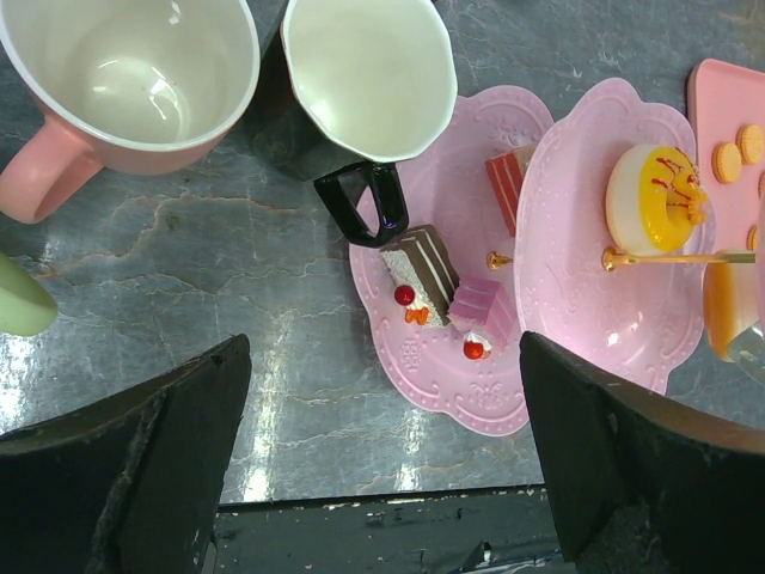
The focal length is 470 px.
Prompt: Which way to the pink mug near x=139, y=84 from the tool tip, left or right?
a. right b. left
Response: b. left

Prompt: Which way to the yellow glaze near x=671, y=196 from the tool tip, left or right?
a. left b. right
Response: b. right

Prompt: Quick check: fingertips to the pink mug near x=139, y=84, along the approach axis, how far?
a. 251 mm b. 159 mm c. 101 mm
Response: b. 159 mm

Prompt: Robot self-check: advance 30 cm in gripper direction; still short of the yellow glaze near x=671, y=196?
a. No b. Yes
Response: a. No

